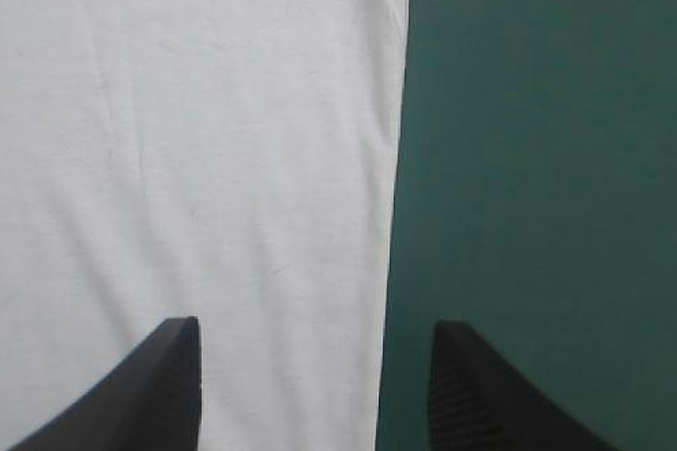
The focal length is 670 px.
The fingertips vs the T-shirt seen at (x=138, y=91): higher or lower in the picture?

Lower.

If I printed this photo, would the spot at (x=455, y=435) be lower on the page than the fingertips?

Yes.

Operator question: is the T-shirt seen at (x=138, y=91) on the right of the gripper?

No.

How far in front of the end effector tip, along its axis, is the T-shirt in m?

0.261 m.

